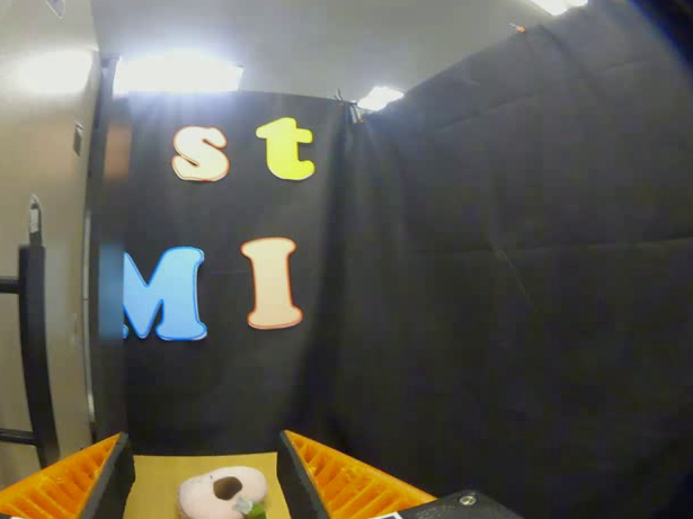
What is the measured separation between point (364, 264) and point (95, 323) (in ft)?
2.606

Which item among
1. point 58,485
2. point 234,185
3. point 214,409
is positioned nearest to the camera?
point 58,485

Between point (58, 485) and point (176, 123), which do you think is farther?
point (176, 123)

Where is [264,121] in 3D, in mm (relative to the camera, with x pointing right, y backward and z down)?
(-259, -1197, -571)

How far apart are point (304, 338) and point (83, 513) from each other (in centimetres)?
97.2

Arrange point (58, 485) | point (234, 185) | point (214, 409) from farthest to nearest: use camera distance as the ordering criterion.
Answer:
point (234, 185)
point (214, 409)
point (58, 485)

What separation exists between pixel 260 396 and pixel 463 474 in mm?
598

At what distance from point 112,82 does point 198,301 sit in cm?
66.9

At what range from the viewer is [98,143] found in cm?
39.4

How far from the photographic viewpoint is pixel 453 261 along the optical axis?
824 mm

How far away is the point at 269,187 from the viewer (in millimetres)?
1107

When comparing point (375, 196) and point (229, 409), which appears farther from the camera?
point (375, 196)

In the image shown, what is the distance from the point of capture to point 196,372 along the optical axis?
836 millimetres

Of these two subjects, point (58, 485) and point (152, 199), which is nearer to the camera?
point (58, 485)

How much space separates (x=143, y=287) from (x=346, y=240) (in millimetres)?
635

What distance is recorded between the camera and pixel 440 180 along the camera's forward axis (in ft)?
2.967

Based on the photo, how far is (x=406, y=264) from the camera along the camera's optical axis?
0.943 meters

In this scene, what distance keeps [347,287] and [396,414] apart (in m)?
0.451

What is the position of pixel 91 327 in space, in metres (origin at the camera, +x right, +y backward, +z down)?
(-0.332, -0.381, 0.104)

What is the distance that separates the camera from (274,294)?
0.999 meters

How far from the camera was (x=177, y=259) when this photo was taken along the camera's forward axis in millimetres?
898

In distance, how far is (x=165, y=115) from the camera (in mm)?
1043

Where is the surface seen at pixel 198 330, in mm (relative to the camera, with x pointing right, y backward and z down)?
(-381, -869, 215)
